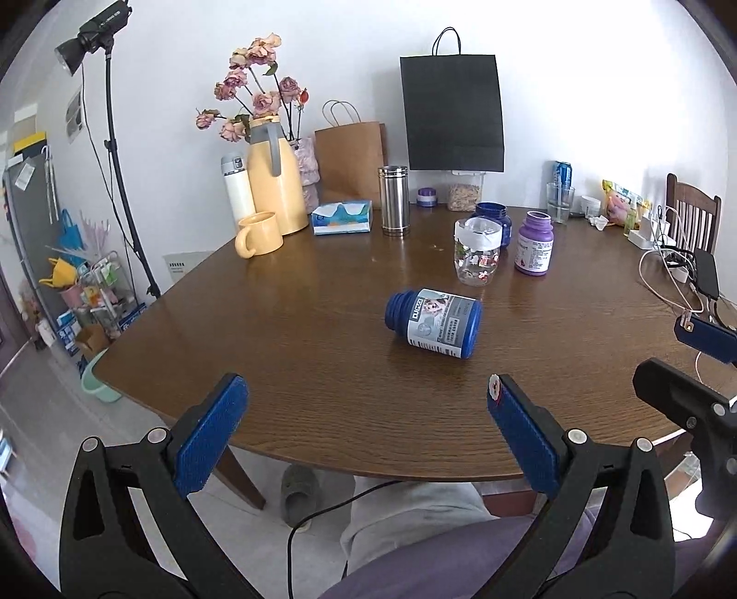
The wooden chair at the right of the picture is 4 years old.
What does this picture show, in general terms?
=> It shows a room with a dark wooden table holding bottles, bags, flowers and other items, seen from above gripper arms with blue pads while someone sits nearby.
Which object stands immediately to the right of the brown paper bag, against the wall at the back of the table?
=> It is a large black bag with a looped handle.
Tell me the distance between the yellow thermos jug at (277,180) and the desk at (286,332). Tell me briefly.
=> Somewhere around 42.0 cm.
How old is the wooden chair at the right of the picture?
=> 4 years old
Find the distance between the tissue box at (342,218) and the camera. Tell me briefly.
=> Its depth is about 61.5 cm.
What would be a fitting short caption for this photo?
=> A robot's-eye view of a brown table with assorted household items on it.
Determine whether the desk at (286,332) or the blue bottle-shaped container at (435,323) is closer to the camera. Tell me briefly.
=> It's the blue bottle-shaped container.
